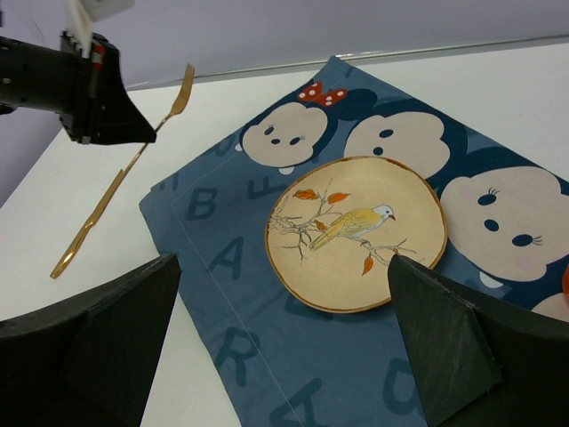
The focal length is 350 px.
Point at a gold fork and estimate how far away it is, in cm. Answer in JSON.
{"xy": [182, 100], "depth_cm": 43.5}
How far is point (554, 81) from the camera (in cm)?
43.8
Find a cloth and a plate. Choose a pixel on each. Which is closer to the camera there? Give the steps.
Cloth: at (297, 365), depth ≈ 35.0 cm
Plate: at (339, 224), depth ≈ 41.5 cm
Compare the depths: 35.0 < 41.5
Closer to the camera: cloth
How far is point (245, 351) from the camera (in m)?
0.376
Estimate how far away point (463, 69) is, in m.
0.501
